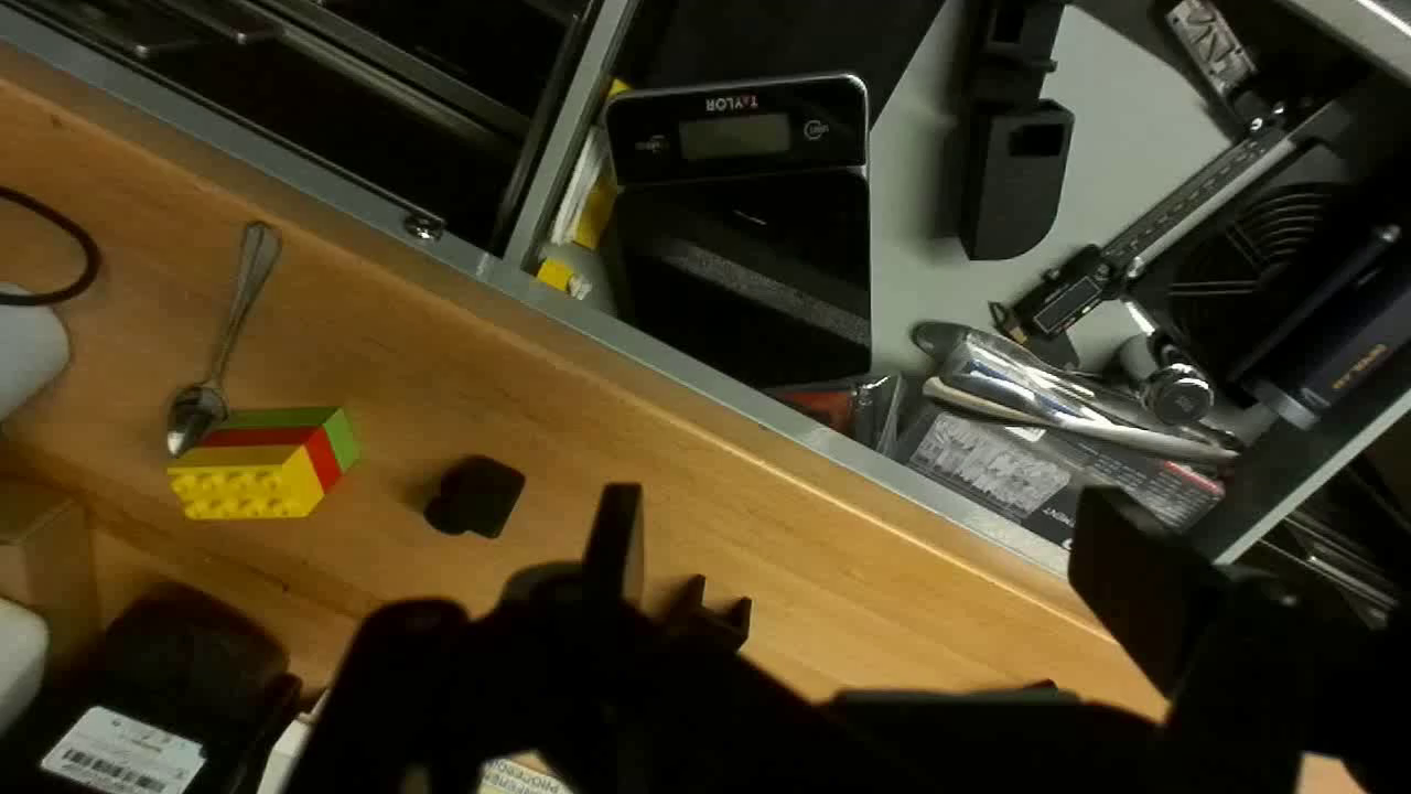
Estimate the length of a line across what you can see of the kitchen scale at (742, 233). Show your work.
True span ≈ 15.5 cm
Edge pixels: (612, 232), (868, 229)
Span in pixels = √((868 - 612)² + (232 - 229)²) = 256 px
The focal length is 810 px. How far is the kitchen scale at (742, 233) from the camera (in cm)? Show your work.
Depth = focal length · true span / span in pixels = 810 · 15.5 / 256 = 49.0 cm
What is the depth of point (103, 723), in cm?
45.9
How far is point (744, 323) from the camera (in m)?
0.521
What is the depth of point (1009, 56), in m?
0.433
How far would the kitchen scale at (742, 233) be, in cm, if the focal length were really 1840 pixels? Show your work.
Depth = focal length · true span / span in pixels = 1840 · 15.5 / 256 = 111.4 cm
